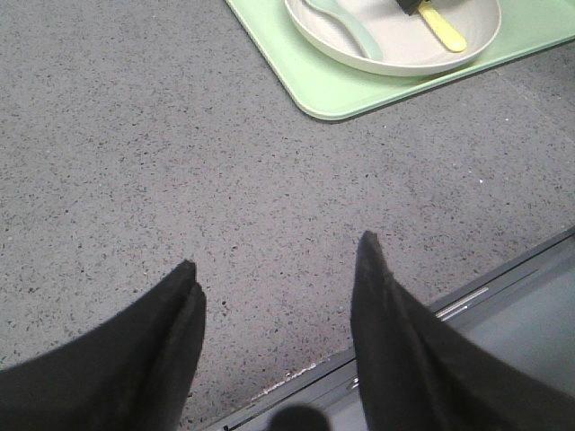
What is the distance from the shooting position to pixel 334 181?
35.9 cm

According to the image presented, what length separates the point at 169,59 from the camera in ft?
1.401

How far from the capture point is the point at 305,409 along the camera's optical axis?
26.5 cm

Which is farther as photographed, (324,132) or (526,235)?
(324,132)

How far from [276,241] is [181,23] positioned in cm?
26.9

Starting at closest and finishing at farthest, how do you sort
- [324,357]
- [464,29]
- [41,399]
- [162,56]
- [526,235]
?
[41,399] → [324,357] → [526,235] → [162,56] → [464,29]

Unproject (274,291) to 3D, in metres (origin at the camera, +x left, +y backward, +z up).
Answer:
(0.010, -0.306, -0.067)

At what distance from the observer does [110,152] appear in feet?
1.192

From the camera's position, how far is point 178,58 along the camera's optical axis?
16.87 inches

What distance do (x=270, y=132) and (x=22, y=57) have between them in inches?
9.81

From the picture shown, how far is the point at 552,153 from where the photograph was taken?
1.270 feet

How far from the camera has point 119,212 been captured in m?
0.333

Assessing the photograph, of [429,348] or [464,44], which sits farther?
[464,44]

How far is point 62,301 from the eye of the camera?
0.966 feet

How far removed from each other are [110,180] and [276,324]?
173 mm

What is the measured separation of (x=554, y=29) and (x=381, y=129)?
0.838 ft

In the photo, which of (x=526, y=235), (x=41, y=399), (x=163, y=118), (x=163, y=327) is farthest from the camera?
(x=163, y=118)

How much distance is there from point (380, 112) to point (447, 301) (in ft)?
0.587

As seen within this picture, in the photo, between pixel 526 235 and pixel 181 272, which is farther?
pixel 526 235

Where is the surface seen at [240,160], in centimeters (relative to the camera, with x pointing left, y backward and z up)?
(4.0, -36.6, 2.9)

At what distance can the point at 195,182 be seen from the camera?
351 millimetres

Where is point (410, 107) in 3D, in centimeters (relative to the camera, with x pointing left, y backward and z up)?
(-11.3, -40.9, 8.2)

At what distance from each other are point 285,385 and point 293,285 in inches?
2.56
